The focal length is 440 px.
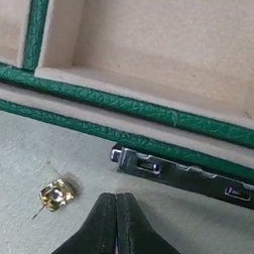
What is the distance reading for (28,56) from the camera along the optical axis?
3.61 inches

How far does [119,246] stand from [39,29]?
0.050 m

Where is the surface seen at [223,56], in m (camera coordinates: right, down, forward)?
(0.022, -0.016, 0.101)

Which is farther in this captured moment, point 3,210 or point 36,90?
point 3,210

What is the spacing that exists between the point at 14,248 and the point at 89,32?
0.327 ft

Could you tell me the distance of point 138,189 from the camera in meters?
0.154

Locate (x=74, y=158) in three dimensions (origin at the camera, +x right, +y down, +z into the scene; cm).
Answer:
(-1.9, 1.2, 15.7)

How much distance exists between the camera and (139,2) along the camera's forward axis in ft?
0.337

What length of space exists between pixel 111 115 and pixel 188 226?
7.9cm

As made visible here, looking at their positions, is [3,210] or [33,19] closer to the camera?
[33,19]

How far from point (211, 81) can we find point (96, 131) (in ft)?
0.098

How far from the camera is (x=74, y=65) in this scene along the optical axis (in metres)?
0.107

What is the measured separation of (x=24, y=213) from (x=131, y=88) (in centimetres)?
9.3

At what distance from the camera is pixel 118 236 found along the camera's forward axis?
10.4 cm

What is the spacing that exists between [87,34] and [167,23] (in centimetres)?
1.9

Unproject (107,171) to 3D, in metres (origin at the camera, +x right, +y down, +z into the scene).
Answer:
(-0.007, 0.016, 0.155)

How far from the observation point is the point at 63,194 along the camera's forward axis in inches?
6.20

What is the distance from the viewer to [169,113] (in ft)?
0.285

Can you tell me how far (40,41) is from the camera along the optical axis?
0.091 meters

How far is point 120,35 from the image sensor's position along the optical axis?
10.5cm
